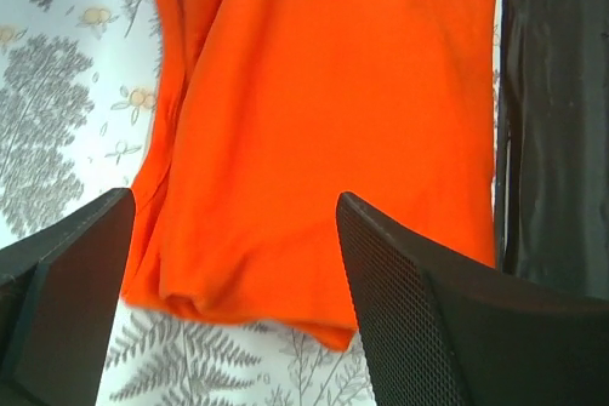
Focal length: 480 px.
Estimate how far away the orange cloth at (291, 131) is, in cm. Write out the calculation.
Real size ≈ 18.7 cm
Endpoints: (155, 115), (492, 156)
Size in pixels = √((492 - 155)² + (156 - 115)²) = 339 px
Distance from the camera = focal length × real size / size in pixels = 480 × 18.7 / 339 = 26.5 cm
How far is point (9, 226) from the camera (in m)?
0.266
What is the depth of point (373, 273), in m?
0.108
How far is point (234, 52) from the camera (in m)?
0.253
